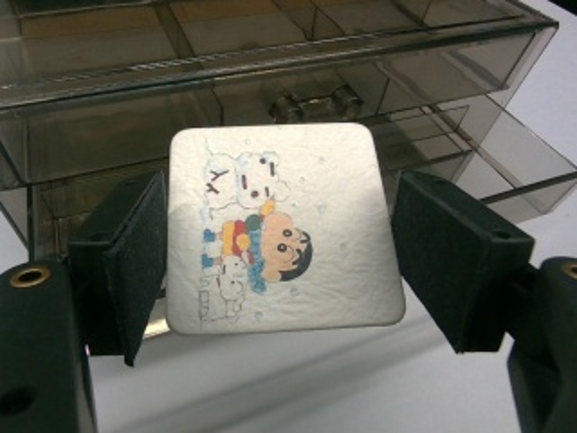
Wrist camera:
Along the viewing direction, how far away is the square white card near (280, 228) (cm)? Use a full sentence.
The square white card near (280, 228) sits 9.8 cm from the camera.
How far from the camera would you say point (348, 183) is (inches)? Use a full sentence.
The camera is separated from point (348, 183) by 4.1 in.
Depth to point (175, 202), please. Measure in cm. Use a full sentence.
The range from the camera to point (175, 202) is 9.8 cm.
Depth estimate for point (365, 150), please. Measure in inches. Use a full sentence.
The depth of point (365, 150) is 4.3 in.
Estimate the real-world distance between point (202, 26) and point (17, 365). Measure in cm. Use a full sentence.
As the crow flies, point (202, 26) to point (17, 365) is 18.5 cm.
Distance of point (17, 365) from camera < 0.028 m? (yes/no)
No
